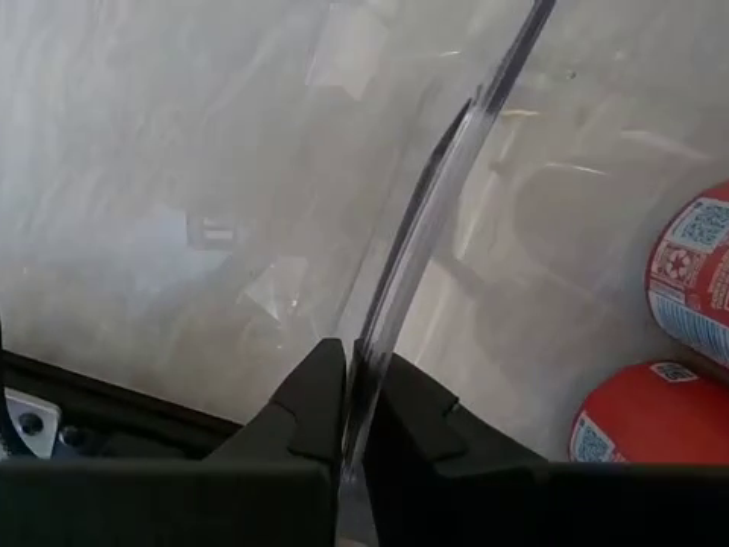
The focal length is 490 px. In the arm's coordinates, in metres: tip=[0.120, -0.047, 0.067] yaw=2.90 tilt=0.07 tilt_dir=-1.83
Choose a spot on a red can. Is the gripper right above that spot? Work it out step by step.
Red can: pixel (661, 417)
Going straight down, the gripper lands at: (336, 269)
Gap right in the picture ≈ 0.109 m
Gap up in the picture ≈ -0.043 m
Picture right, in the arm's axes = (cos(yaw), sin(yaw)) = (cos(2.90), sin(2.90)) = (-0.971, 0.239)
Picture up, in the arm's axes = (-sin(yaw), cos(yaw)) = (-0.239, -0.971)
Move = gap right × picture right + gap up × picture up = 0.109 × (-0.971, 0.239) + (-0.043) × (-0.239, -0.971) = (-0.096, 0.068) m
Goal = tip + move = (0.120, -0.047) + (-0.096, 0.068) = (0.024, 0.021) m
Distance to move = √((-0.096)² + 0.068²) = 0.118 m
Lined up (within 0.02 m)? 0.118 ≥ 0.02, so no
